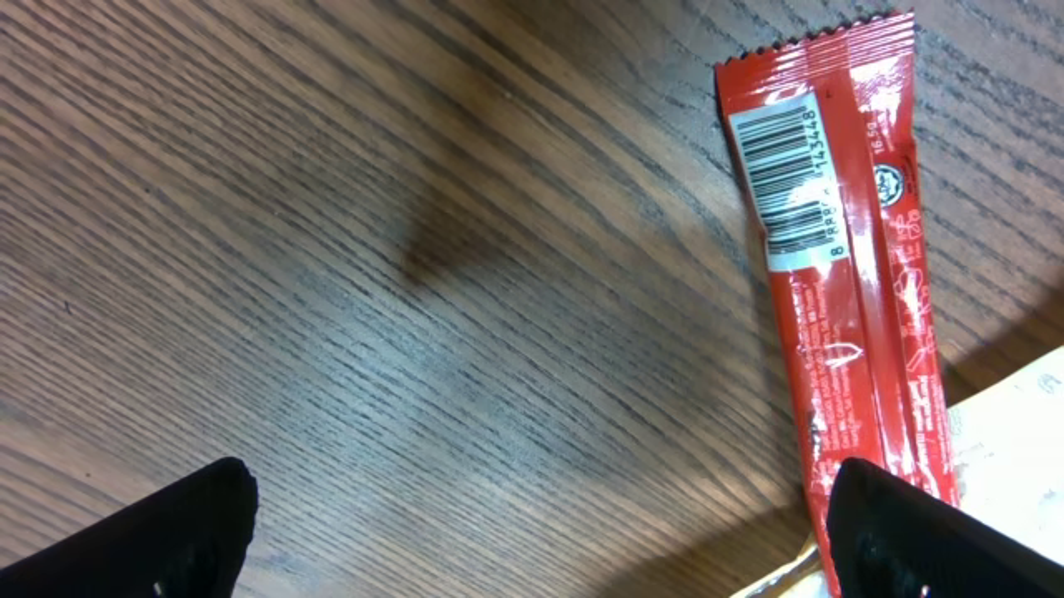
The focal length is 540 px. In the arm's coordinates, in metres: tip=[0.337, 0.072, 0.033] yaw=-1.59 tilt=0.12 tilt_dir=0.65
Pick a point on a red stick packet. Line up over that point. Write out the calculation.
Red stick packet: at (815, 117)
Where the gripper would land: (543, 379)
Offset right in the picture ≈ 0.052 m
Offset up in the picture ≈ 0.062 m
Picture right, in the arm's axes = (cos(yaw), sin(yaw)) = (cos(-1.59), sin(-1.59)) = (-0.019, -1.000)
Picture up, in the arm's axes = (-sin(yaw), cos(yaw)) = (1.000, -0.019)
Move = offset right × picture right + offset up × picture up = 0.052 × (-0.019, -1.000) + 0.062 × (1.000, -0.019) = (0.061, -0.053) m
Goal = tip + move = (0.337, 0.072) + (0.061, -0.053) = (0.398, 0.019) m
Distance to move = √(0.061² + (-0.053)²) = 0.081 m
Lined up already (within 0.02 m)? 0.081 ≥ 0.02, so no
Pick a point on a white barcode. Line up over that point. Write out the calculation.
White barcode: at (782, 140)
Where the gripper would land: (543, 379)
Offset right in the picture ≈ 0.046 m
Offset up in the picture ≈ 0.058 m
Picture right, in the arm's axes = (cos(yaw), sin(yaw)) = (cos(-1.59), sin(-1.59)) = (-0.019, -1.000)
Picture up, in the arm's axes = (-sin(yaw), cos(yaw)) = (1.000, -0.019)
Move = offset right × picture right + offset up × picture up = 0.046 × (-0.019, -1.000) + 0.058 × (1.000, -0.019) = (0.057, -0.047) m
Goal = tip + move = (0.337, 0.072) + (0.057, -0.047) = (0.394, 0.025) m
Distance to move = √(0.057² + (-0.047)²) = 0.074 m
Lined up already (within 0.02 m)? 0.074 ≥ 0.02, so no
